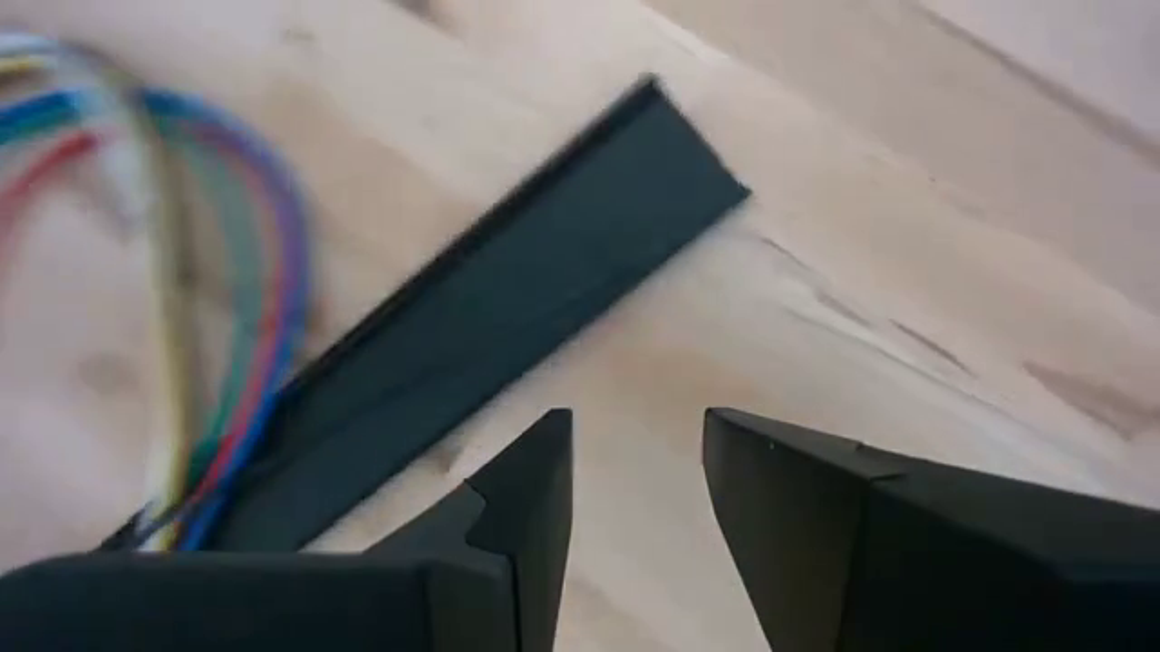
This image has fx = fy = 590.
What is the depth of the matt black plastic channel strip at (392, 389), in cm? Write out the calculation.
Real size ≈ 23.9 cm
Edges: (209, 542), (699, 134)
Apparent size = √((699 − 209)² + (542 − 134)²) = 638 px
Distance = focal length × real size / apparent size = 590 × 23.9 / 638 = 22.1 cm
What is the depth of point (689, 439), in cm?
19.9
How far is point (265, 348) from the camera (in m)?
0.22
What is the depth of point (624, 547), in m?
0.20
